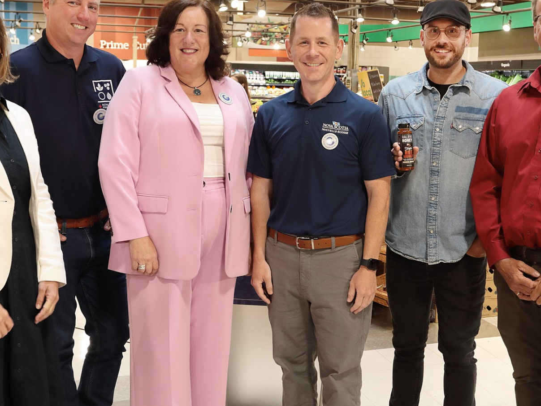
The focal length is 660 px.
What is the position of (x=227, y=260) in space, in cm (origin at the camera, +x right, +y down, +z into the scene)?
(-16, 22, 250)

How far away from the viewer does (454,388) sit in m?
2.74

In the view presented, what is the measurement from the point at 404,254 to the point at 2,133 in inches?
60.5

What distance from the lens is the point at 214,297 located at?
2.55m

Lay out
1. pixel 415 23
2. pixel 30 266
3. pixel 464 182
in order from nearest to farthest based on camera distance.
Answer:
pixel 30 266 → pixel 464 182 → pixel 415 23

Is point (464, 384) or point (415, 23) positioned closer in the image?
point (464, 384)

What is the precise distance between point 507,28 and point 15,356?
62.2 feet

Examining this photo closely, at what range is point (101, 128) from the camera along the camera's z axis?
2.67 metres

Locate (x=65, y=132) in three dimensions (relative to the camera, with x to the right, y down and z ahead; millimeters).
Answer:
(-780, -267, 2585)

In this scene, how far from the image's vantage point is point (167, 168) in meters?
2.37

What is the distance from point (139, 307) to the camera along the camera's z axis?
8.07ft

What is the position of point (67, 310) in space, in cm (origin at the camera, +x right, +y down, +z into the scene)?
(-80, 43, 266)

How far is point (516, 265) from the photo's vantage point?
2343 millimetres

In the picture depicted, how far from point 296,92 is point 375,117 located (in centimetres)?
31

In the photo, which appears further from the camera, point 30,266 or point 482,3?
point 482,3

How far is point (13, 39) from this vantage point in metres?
20.2

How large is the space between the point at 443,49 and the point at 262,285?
1.14 m

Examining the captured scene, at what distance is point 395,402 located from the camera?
2.91 metres

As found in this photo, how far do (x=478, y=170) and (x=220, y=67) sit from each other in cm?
105

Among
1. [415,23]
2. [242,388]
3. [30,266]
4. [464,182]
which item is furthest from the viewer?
[415,23]

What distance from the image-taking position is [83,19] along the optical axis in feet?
8.54

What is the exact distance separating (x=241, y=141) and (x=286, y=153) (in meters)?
0.19
